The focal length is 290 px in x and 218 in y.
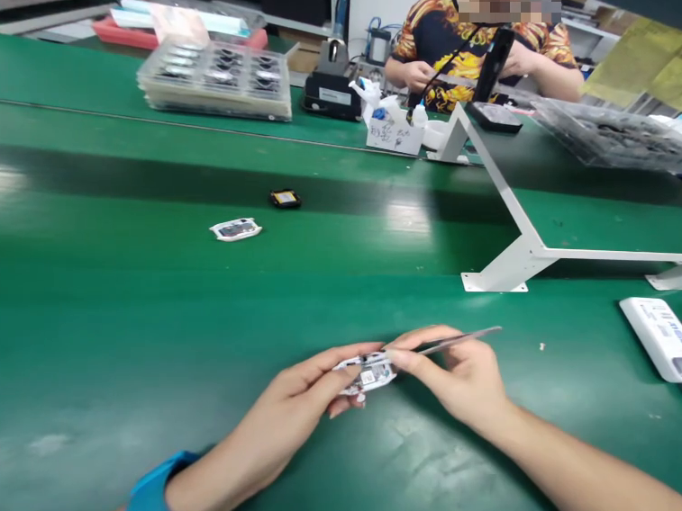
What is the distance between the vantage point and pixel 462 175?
0.57 m

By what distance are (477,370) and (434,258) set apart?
22.9cm

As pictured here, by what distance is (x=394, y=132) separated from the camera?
0.56 m

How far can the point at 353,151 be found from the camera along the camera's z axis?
59.2cm

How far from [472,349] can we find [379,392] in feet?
0.39

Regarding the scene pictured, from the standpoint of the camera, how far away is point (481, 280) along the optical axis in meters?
0.36

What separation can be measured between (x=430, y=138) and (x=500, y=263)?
1.498 ft

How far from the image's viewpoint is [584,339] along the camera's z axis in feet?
1.01

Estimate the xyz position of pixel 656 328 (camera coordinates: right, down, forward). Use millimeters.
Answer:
(423, 136, 285)

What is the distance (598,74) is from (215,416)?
805 millimetres

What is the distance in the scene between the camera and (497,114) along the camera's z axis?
0.42 meters

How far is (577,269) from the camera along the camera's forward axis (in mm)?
378

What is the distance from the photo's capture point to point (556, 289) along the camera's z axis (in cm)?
35.7

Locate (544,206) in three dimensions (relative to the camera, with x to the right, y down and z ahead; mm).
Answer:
(234, -77, 282)

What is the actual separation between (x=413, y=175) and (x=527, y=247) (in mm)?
363

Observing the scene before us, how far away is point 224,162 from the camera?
21.44 inches

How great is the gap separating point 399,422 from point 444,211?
1.340 ft

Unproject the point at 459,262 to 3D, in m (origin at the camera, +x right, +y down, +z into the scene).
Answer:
(0.176, 0.014, 0.403)
